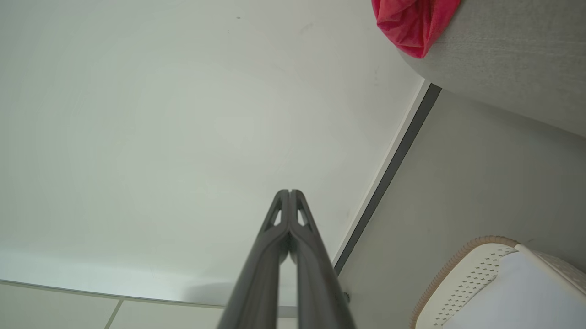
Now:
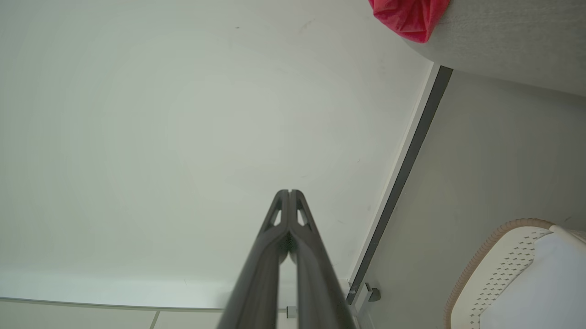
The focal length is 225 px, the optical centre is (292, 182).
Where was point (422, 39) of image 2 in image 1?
[419, 55]
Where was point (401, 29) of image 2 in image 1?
[400, 42]
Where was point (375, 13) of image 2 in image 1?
[378, 23]
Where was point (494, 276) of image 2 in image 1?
[460, 288]
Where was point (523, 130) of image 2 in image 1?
[499, 154]
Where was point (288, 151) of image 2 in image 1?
[275, 148]
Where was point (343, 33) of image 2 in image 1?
[342, 39]
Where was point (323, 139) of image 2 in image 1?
[311, 141]
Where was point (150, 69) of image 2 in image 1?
[141, 46]
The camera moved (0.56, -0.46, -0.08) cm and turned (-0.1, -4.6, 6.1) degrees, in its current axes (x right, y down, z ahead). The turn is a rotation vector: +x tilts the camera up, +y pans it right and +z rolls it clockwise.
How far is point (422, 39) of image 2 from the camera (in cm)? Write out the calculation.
In image 1: (419, 55)
Lens distortion: small
With the camera's turn undone = (419, 55) rotated by (0.1, 4.6, -6.1) degrees = (429, 34)
Parallax in x = 429 - 422 = 7 px, too small to triangulate
Depth by eye ≈ 25.8 cm
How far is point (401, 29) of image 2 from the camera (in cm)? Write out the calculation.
In image 1: (400, 42)
Lens distortion: small
With the camera's turn undone = (400, 42) rotated by (0.1, 4.6, -6.1) degrees = (407, 24)
Parallax in x = 407 - 401 = 6 px, too small to triangulate
Depth by eye ≈ 25.2 cm
